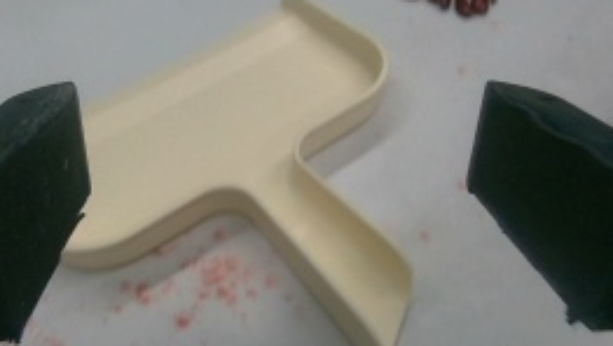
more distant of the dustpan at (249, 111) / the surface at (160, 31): The surface at (160, 31).
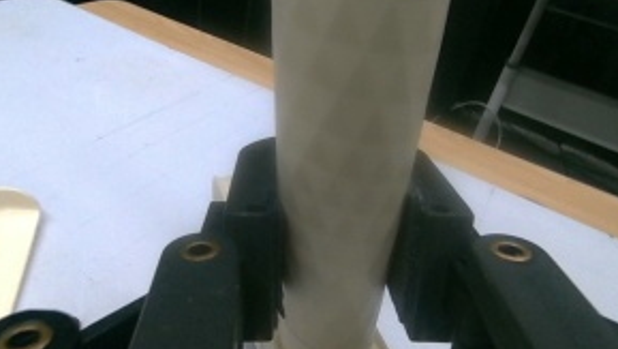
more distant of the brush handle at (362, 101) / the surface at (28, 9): The surface at (28, 9).
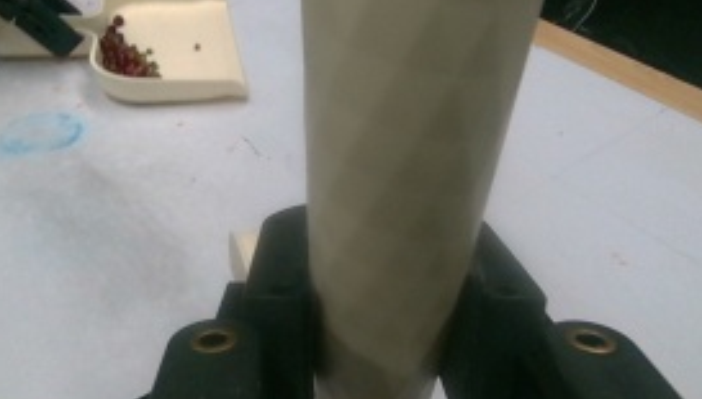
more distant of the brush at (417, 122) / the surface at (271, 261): The surface at (271, 261).
